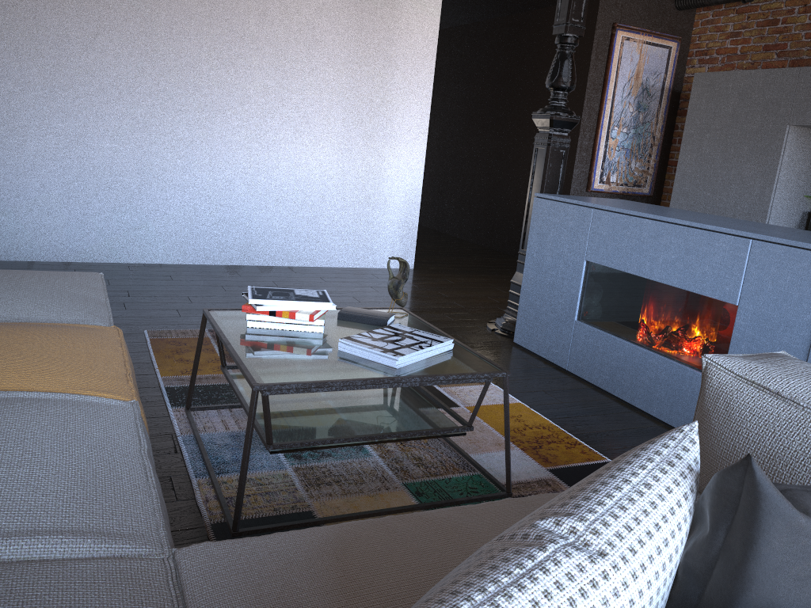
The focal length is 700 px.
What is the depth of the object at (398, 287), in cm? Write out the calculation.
Endpoints: (398, 256), (398, 316)
Real size ≈ 22.1 cm
Size in the image = 316 − 256 = 60 px
Distance = focal length × real size / size in the image = 700 × 22.1 / 60 = 257.8 cm
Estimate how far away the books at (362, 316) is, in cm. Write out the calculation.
Endpoints: (338, 312), (394, 320)
Real size ≈ 20.0 cm
Size in the image = √((394 − 338)² + (320 − 312)²) = 57 px
Distance = focal length × real size / size in the image = 700 × 20.0 / 57 = 245.6 cm
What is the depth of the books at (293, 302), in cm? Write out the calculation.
Endpoints: (248, 299), (332, 301)
Real size ≈ 28.0 cm
Size in the image = √((332 − 248)² + (301 − 299)²) = 84 px
Distance = focal length × real size / size in the image = 700 × 28.0 / 84 = 233.3 cm
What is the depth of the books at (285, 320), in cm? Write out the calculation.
Endpoints: (246, 316), (324, 322)
Real size ≈ 26.1 cm
Size in the image = √((324 − 246)² + (322 − 316)²) = 78 px
Distance = focal length × real size / size in the image = 700 × 26.1 / 78 = 234.2 cm
